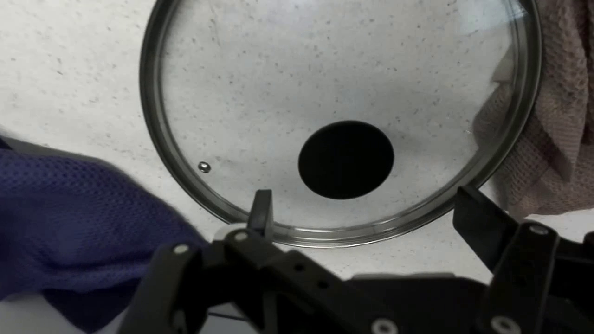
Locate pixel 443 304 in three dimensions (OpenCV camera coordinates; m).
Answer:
(0.037, 0.035, 0.088)

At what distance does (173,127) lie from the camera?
264mm

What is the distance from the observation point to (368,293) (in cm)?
8.9

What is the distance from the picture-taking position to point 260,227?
4.99 inches

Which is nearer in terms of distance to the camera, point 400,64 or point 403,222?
point 400,64

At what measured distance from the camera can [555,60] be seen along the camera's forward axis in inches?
8.48

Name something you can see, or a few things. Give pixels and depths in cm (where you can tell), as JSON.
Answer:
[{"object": "knob", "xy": [346, 160]}, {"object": "dark blue cloth", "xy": [78, 222], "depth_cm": 28.4}]

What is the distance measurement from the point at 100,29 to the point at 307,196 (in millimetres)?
198

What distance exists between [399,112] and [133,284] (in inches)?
11.08

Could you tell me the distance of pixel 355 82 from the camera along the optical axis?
9.62 inches

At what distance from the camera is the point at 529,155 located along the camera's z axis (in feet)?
0.85

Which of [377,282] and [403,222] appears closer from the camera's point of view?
[377,282]

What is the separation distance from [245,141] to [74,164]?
12.8 cm

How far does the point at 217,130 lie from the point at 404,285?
0.20 metres

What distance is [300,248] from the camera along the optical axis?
1.141ft

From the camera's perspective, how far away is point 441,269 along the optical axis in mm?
371

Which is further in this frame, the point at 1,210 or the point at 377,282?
the point at 1,210

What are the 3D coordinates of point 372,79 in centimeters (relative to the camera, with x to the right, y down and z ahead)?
(5.2, -6.3, 24.3)
